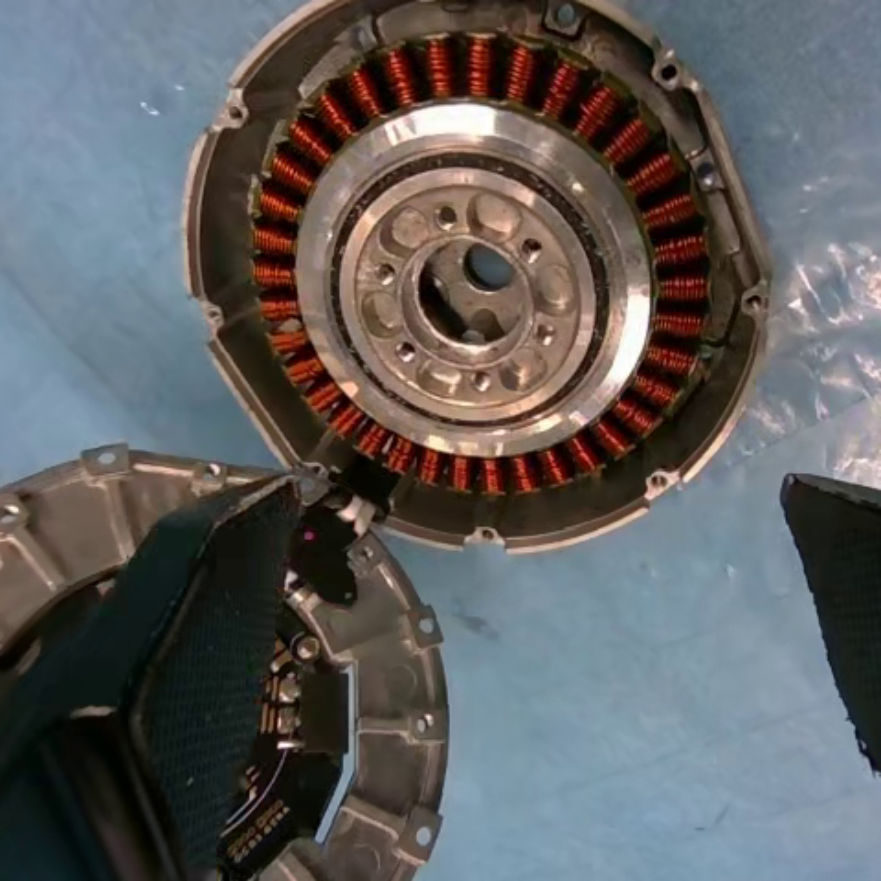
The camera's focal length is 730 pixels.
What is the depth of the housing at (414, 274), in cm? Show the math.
Actual size ≈ 9.4 cm
Endpoints: (187, 273), (767, 278)
Size in the image = √((767 − 187)² + (278 − 273)²) = 580 px
Distance from the camera = focal length × actual size / size in the image = 730 × 9.4 / 580 = 11.8 cm
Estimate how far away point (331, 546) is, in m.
0.132
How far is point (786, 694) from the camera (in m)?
0.181
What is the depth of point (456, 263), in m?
0.126
